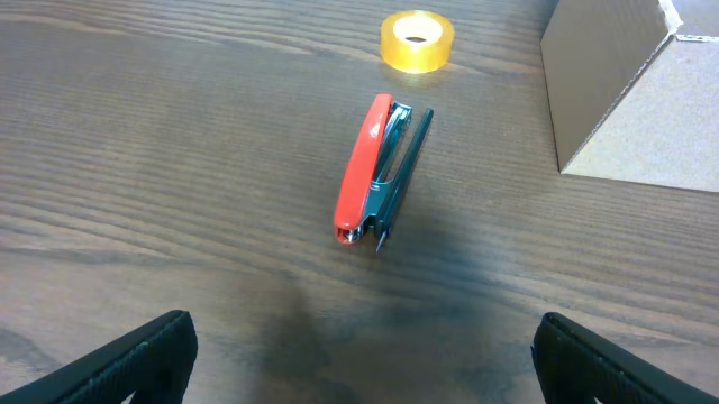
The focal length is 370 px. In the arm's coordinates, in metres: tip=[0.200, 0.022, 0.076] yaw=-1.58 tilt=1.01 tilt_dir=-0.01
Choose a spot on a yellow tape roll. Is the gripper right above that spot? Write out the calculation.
Yellow tape roll: pixel (418, 31)
Spot straight below the gripper: (358, 373)
Gap right in the picture ≈ 0.043 m
Gap up in the picture ≈ 0.241 m
Picture right, in the arm's axes = (cos(yaw), sin(yaw)) = (cos(-1.58), sin(-1.58)) = (-0.009, -1.000)
Picture up, in the arm's axes = (-sin(yaw), cos(yaw)) = (1.000, -0.009)
Move = gap right × picture right + gap up × picture up = 0.043 × (-0.009, -1.000) + 0.241 × (1.000, -0.009) = (0.241, -0.045) m
New position = tip + move = (0.200, 0.022) + (0.241, -0.045) = (0.441, -0.023) m
Distance to move = √(0.241² + (-0.045)²) = 0.245 m
Lined up (within 0.02 m)? 0.245 ≥ 0.02, so no
